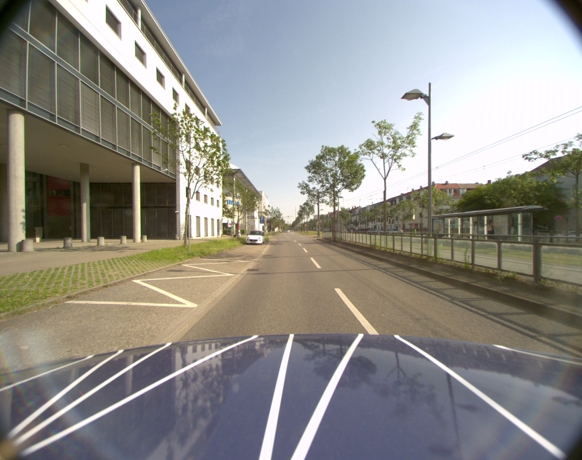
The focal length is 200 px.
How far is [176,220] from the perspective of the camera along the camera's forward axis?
25.4 meters

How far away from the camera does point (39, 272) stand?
6.51m

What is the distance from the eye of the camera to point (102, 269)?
7.43 m

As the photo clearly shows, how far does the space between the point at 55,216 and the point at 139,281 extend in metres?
30.9

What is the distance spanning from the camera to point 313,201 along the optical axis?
27.4 metres

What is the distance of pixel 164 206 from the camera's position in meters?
25.2

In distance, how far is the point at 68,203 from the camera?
2522 cm

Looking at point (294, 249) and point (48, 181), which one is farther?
point (48, 181)

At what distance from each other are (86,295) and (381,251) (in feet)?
38.4

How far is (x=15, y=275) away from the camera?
20.1 ft

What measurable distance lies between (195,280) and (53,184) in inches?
1290

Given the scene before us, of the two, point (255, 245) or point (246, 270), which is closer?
point (246, 270)

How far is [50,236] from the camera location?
2526 cm

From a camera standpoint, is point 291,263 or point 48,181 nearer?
point 291,263

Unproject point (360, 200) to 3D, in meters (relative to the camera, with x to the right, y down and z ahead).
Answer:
(12.27, -5.75, 36.91)

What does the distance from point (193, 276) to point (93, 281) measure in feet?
8.83

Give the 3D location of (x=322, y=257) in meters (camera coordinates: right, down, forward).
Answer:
(1.81, 1.50, 12.27)

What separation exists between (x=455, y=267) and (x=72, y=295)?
1022cm

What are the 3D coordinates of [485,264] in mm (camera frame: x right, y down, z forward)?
(6576, 1083, 6955)

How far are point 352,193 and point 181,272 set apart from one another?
63.6ft

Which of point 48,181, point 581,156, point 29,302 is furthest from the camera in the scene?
point 48,181

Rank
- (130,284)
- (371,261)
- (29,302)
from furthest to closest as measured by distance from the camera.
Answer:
(371,261)
(130,284)
(29,302)

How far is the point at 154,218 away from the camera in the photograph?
83.2 feet
